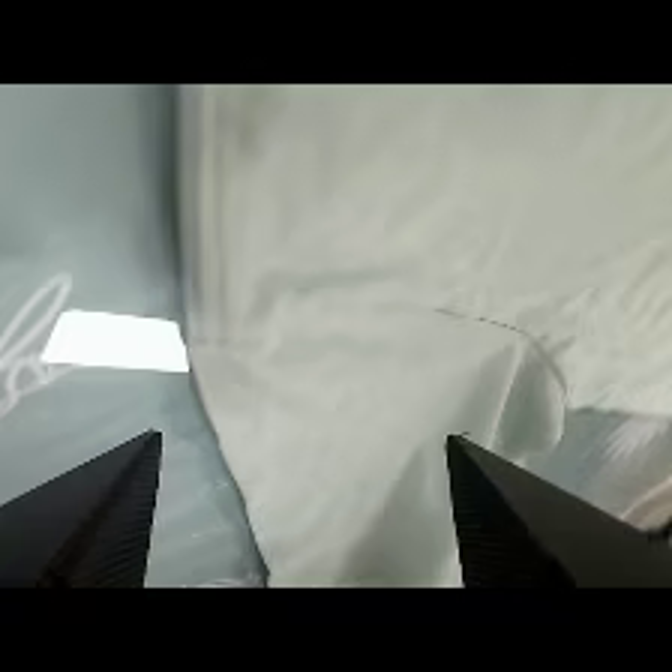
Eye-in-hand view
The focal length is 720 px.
what depth is point (538, 457) at
43.2 cm
does point (82, 379) sit further than 30 cm away from the lens
(Y/N)
N
Camera-to-point (67, 418) range?
21.0 cm
Of point (583, 382) and point (391, 316), which lies nearer to the camera?
Point (391, 316)
How far into the scene is point (352, 526), counting from the camera?
35.1 cm
Taking 30 cm as the threshold, is point (70, 451) beyond it from the camera? (Y/N)
N
